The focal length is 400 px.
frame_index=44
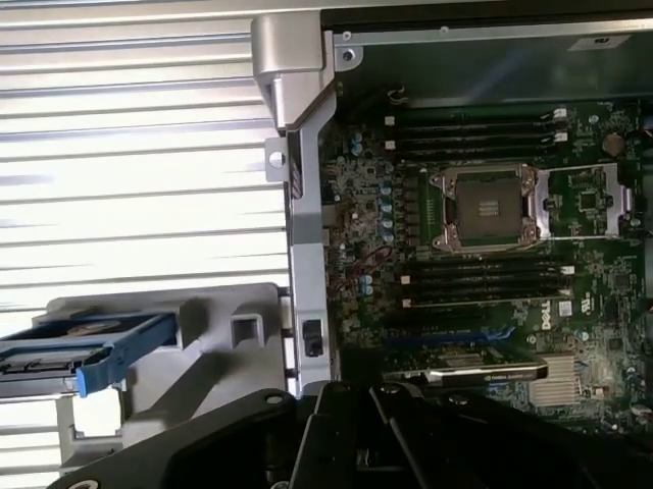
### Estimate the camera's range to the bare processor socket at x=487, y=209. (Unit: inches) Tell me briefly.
Somewhere near 14.0 inches.

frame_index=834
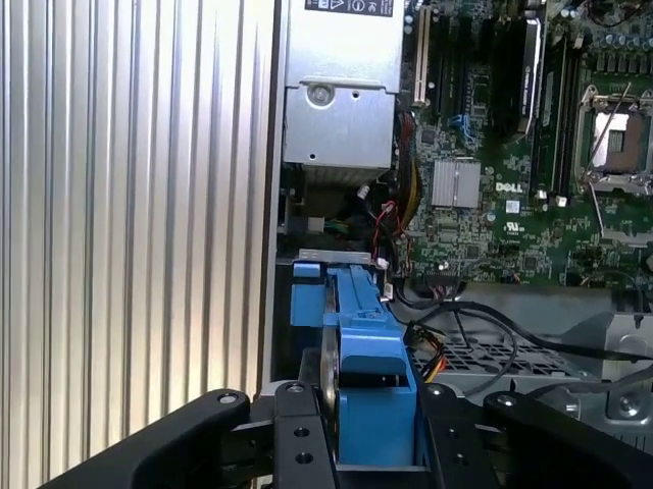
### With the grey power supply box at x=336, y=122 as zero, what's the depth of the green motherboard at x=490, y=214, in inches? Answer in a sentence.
That's about 5.7 inches.

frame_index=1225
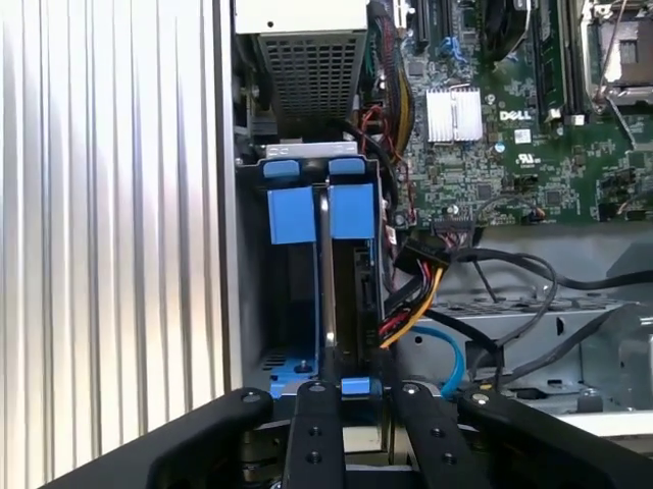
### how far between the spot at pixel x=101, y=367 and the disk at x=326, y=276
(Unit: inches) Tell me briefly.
roughly 10.4 inches

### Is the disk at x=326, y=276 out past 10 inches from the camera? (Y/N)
N

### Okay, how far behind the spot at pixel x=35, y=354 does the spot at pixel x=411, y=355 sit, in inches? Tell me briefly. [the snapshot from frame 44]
3.0 inches, approximately.

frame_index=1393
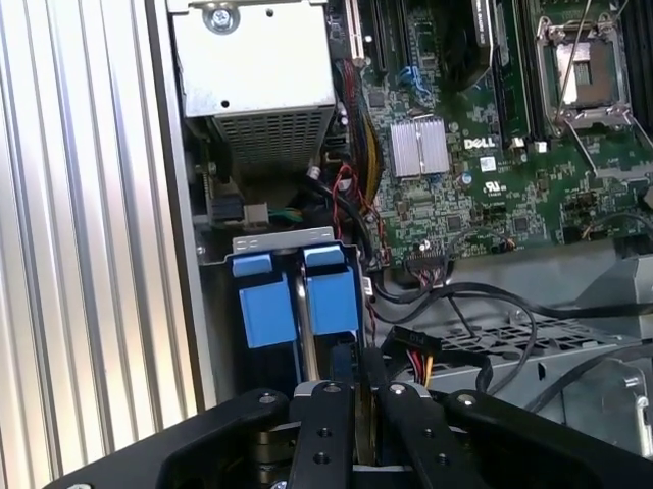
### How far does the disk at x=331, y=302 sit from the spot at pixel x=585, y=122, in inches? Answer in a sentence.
That's roughly 11.6 inches.

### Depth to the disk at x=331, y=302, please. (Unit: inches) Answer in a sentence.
It's roughly 7.1 inches from the lens.

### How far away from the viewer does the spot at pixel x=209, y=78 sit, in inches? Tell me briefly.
Around 6.5 inches.

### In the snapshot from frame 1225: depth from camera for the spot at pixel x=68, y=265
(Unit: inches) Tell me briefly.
Around 13.9 inches.

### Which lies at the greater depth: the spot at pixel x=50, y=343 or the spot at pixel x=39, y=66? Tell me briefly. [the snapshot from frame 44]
Looks like the spot at pixel x=39, y=66.

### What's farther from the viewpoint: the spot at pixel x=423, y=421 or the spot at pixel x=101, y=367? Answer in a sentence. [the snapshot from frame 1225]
The spot at pixel x=101, y=367 is farther.

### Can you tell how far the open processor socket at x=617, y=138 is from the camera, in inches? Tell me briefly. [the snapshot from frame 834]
Somewhere near 15.2 inches.

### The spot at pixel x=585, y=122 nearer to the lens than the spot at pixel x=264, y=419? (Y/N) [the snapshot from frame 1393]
N

